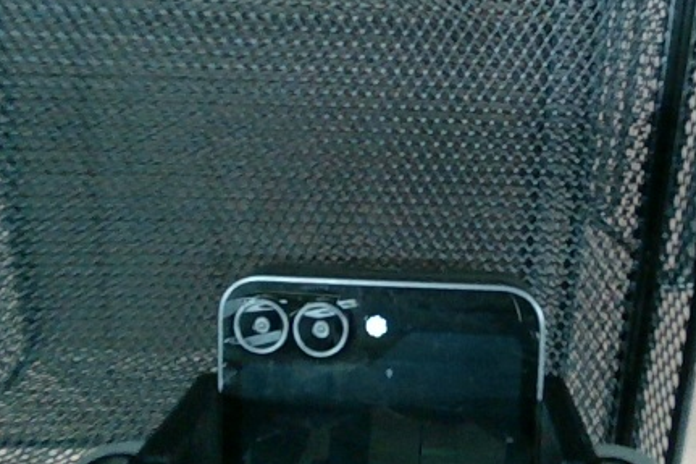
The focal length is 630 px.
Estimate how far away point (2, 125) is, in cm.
26.2
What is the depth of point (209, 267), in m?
0.285
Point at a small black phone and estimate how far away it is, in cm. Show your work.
Location: (381, 398)
Endpoints: (223, 417), (538, 417)
Size in pixels = 538 - 223 = 315 px
Physical size ~ 6.8 cm
Depth = focal length * physical size / size in pixels = 630 * 6.8 / 315 = 13.6 cm
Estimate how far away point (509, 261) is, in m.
0.292
